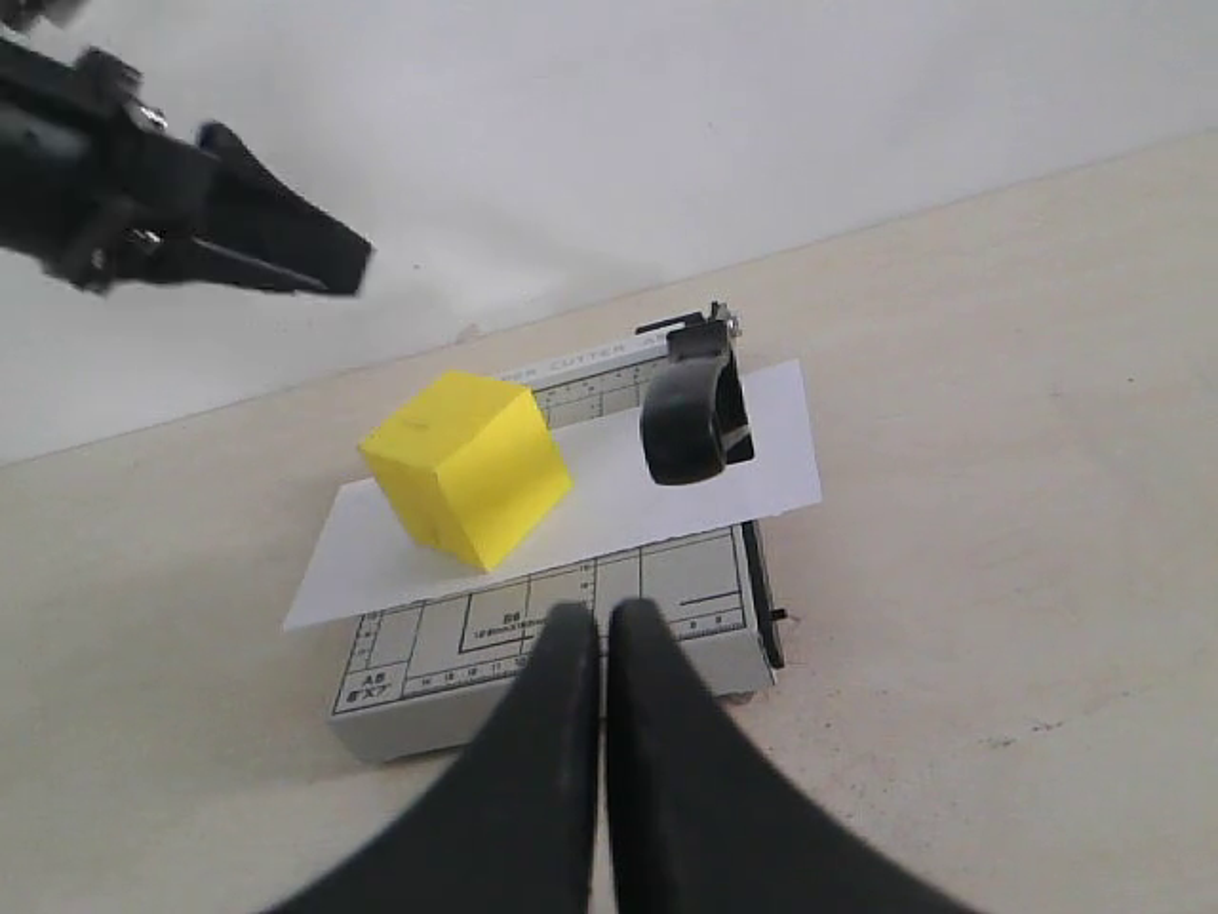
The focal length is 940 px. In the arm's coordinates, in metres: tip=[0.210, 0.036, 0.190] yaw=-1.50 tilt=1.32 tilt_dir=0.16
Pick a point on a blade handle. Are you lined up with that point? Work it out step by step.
Blade handle: at (689, 417)
Going straight down, the gripper lands: below the picture
Error right in the picture ≈ 0.009 m
Error up in the picture ≈ 0.099 m
Picture right, in the arm's axes = (cos(yaw), sin(yaw)) = (cos(-1.50), sin(-1.50)) = (0.071, -0.997)
Picture up, in the arm's axes = (-sin(yaw), cos(yaw)) = (0.997, 0.071)
Move = error right × picture right + error up × picture up = 0.009 × (0.071, -0.997) + 0.099 × (0.997, 0.071) = (0.099, -0.002) m
New position = tip + move = (0.210, 0.036) + (0.099, -0.002) = (0.309, 0.034) m
Length of the move = √(0.099² + (-0.002)²) = 0.099 m
Lined up (within 0.02 m)? 0.099 ≥ 0.02, so no
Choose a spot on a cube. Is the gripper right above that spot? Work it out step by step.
Cube: at (467, 467)
Going straight down, the gripper lands: below the picture
Error right in the picture ≈ -0.102 m
Error up in the picture ≈ 0.229 m
Picture right, in the arm's axes = (cos(yaw), sin(yaw)) = (cos(-1.50), sin(-1.50)) = (0.071, -0.997)
Picture up, in the arm's axes = (-sin(yaw), cos(yaw)) = (0.997, 0.071)
Move = error right × picture right + error up × picture up = -0.102 × (0.071, -0.997) + 0.229 × (0.997, 0.071) = (0.221, 0.118) m
New position = tip + move = (0.210, 0.036) + (0.221, 0.118) = (0.431, 0.154) m
Length of the move = √(0.221² + 0.118²) = 0.251 m
Lined up (within 0.02 m)? 0.251 ≥ 0.02, so no
